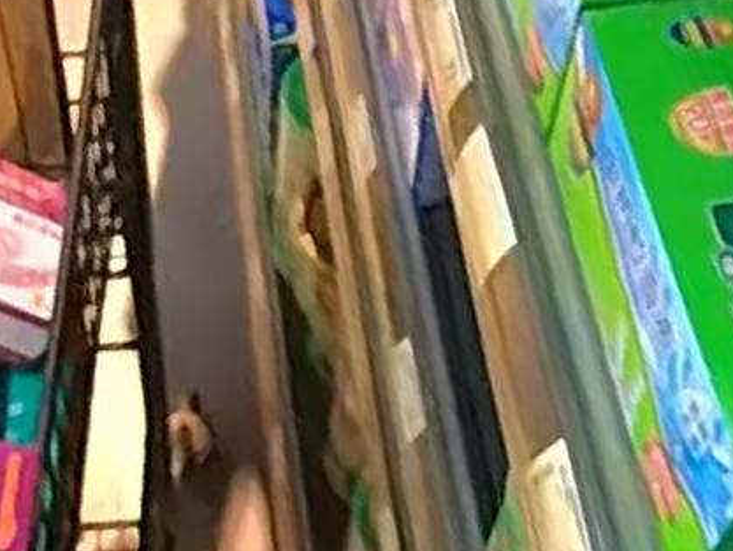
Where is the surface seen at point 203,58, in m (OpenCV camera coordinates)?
(-0.255, -0.335, 2.009)

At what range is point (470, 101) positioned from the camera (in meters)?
0.608

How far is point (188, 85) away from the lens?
2018 millimetres

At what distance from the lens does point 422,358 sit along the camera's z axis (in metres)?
0.844

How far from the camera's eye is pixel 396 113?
0.845 meters

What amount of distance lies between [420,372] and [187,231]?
4.341 feet

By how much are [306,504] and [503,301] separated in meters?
0.945

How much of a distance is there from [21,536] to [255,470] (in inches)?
44.45

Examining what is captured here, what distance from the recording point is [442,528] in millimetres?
796

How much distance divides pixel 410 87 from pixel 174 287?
1.372 meters

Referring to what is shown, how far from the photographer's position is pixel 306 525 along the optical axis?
145.7 cm

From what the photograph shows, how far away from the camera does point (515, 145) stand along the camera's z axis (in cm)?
56.7

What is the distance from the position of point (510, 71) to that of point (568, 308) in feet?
0.377

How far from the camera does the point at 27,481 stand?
567 mm

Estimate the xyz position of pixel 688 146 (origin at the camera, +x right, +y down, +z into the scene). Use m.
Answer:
(0.104, -0.042, 0.441)

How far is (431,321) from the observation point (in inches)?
33.26

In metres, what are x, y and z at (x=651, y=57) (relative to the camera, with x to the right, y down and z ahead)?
(0.097, -0.075, 0.463)

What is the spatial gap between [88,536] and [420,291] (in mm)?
609
